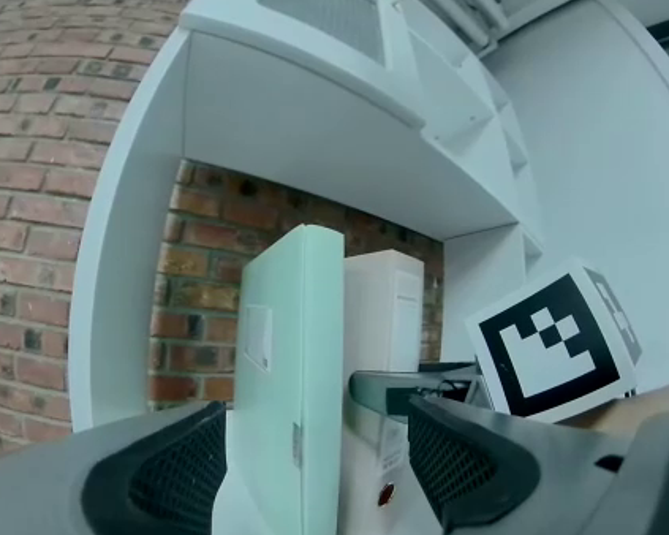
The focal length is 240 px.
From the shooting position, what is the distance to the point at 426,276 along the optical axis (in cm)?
75.7

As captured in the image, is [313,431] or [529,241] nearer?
[313,431]

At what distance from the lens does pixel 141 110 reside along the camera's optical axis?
0.13 m

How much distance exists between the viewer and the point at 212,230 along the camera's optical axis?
1.402 ft

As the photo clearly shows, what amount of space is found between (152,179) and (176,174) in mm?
156

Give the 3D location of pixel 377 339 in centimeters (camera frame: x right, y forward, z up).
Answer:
(3.7, 19.7, -6.1)

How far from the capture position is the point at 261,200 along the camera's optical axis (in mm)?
489

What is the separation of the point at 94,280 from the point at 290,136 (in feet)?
0.99

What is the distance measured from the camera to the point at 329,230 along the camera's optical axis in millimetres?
179

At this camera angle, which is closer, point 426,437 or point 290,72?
point 426,437

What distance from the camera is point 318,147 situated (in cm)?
34.4

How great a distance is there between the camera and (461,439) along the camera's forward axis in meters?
0.05

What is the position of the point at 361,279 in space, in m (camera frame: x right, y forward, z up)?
(0.025, 0.220, -0.011)

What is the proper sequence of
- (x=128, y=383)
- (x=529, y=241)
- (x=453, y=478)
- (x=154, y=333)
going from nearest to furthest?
(x=453, y=478), (x=128, y=383), (x=154, y=333), (x=529, y=241)

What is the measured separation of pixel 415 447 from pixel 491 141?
0.77 meters

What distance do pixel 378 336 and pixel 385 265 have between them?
6.1cm

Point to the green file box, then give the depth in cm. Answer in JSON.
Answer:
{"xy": [291, 385], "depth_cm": 16.1}

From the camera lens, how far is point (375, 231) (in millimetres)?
656
